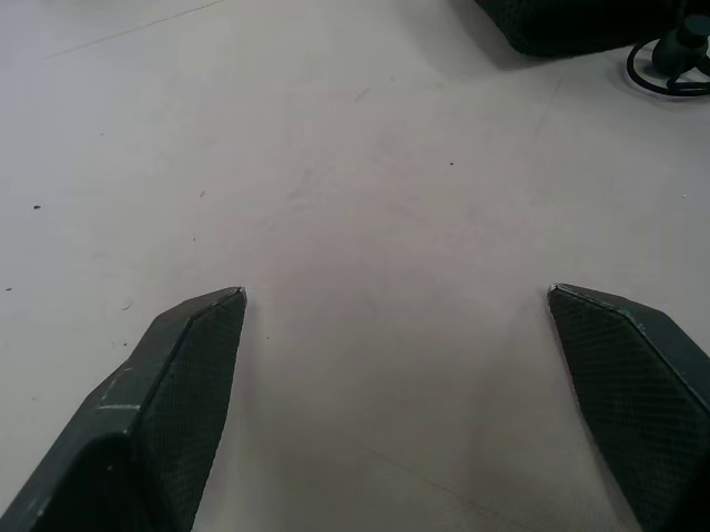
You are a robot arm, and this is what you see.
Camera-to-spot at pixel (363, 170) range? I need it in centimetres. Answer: The spot at pixel (363, 170) is at a depth of 13.7 centimetres.
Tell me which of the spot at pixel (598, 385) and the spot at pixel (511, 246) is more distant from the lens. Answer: Of the spot at pixel (598, 385) and the spot at pixel (511, 246), the one farther from the camera is the spot at pixel (511, 246).
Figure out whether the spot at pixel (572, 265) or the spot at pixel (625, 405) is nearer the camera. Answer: Between the spot at pixel (625, 405) and the spot at pixel (572, 265), the one closer to the camera is the spot at pixel (625, 405).
